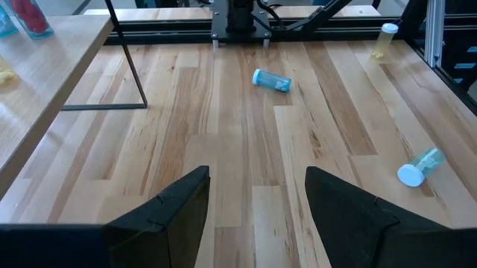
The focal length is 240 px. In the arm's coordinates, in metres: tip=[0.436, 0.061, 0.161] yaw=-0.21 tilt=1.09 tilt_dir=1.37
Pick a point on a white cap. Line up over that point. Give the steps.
White cap: pixel (410, 173)
Going straight down, the gripper lands: below the image
Error right in the image ≈ 0.191 m
Error up in the image ≈ 0.100 m
Image right, in the arm's axes = (cos(yaw), sin(yaw)) = (cos(-0.21), sin(-0.21)) = (0.978, -0.208)
Image up, in the arm's axes = (-sin(yaw), cos(yaw)) = (0.208, 0.978)
Move = error right × image right + error up × image up = 0.191 × (0.978, -0.208) + 0.100 × (0.208, 0.978) = (0.208, 0.058) m
Target = tip + move = (0.436, 0.061) + (0.208, 0.058) = (0.644, 0.119) m
Length of the move = √(0.208² + 0.058²) = 0.216 m
Lined up to begin with (within 0.02 m)? 0.216 ≥ 0.02, so no
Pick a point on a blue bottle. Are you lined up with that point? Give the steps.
Blue bottle: pixel (267, 79)
Going straight down, the gripper lands: below the image
Error right in the image ≈ 0.034 m
Error up in the image ≈ 0.288 m
Image right, in the arm's axes = (cos(yaw), sin(yaw)) = (cos(-0.21), sin(-0.21)) = (0.978, -0.208)
Image up, in the arm's axes = (-sin(yaw), cos(yaw)) = (0.208, 0.978)
Move = error right × image right + error up × image up = 0.034 × (0.978, -0.208) + 0.288 × (0.208, 0.978) = (0.093, 0.275) m
Target = tip + move = (0.436, 0.061) + (0.093, 0.275) = (0.529, 0.336) m
Length of the move = √(0.093² + 0.275²) = 0.290 m
Lined up (within 0.02 m)? 0.290 ≥ 0.02, so no
